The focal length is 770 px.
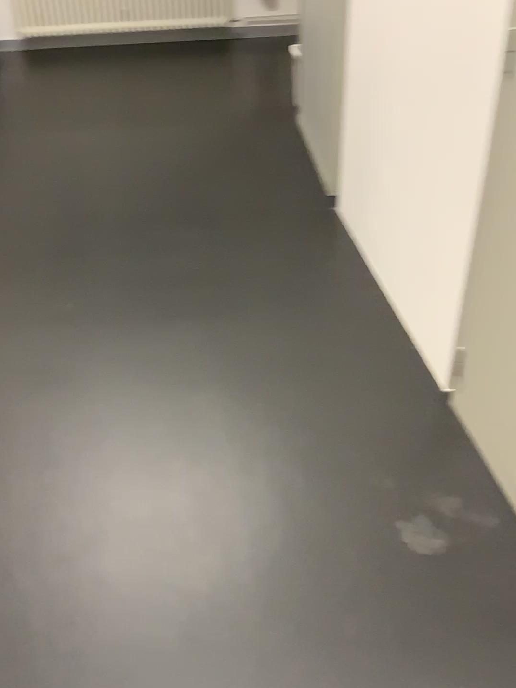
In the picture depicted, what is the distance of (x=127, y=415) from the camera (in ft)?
7.10

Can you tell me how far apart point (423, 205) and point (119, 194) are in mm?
1563

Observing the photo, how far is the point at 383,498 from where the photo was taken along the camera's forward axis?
188 centimetres

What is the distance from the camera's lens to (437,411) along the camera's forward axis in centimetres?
217

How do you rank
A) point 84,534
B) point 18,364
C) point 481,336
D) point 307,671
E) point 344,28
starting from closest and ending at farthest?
point 307,671 < point 84,534 < point 481,336 < point 18,364 < point 344,28

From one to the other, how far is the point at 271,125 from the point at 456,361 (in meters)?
2.32

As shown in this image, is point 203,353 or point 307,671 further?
point 203,353

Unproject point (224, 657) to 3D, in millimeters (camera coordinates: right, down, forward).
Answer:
(-66, 620, 1524)

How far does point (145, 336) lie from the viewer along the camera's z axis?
2506mm

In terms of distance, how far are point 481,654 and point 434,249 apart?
1.21m

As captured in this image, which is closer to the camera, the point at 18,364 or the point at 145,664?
the point at 145,664

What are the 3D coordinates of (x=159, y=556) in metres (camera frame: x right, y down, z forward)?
(-0.22, 0.48, 1.74)

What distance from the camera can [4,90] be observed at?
487cm

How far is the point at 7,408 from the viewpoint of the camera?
2198 millimetres

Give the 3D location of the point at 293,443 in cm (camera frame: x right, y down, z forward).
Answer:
(9, 27, 205)

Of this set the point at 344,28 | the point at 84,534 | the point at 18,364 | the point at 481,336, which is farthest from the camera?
the point at 344,28

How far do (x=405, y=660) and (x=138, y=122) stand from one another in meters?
3.45

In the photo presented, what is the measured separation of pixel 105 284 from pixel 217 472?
1080mm

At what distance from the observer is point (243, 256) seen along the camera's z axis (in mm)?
2948

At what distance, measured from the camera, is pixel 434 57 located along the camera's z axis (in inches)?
86.8

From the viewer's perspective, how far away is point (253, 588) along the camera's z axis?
1.66 meters

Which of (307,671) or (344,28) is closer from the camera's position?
(307,671)

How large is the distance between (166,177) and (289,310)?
4.30ft
